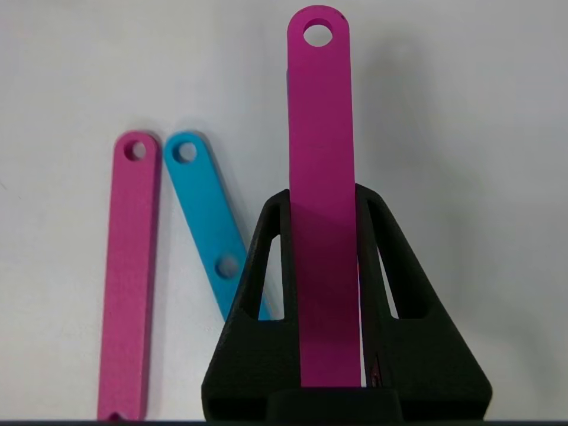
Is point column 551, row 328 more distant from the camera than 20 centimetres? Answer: nope
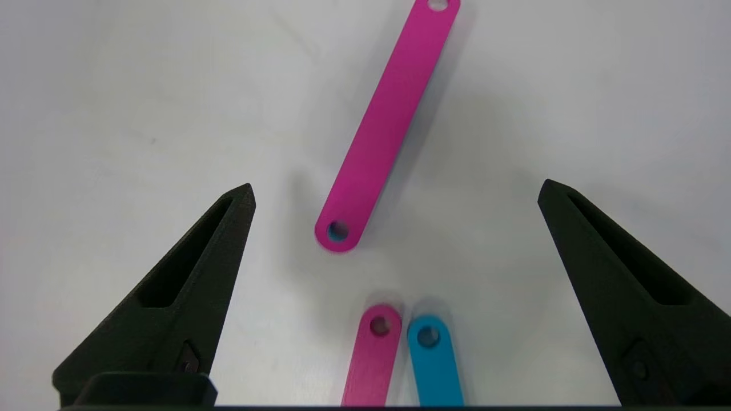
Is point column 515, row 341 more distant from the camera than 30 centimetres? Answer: nope
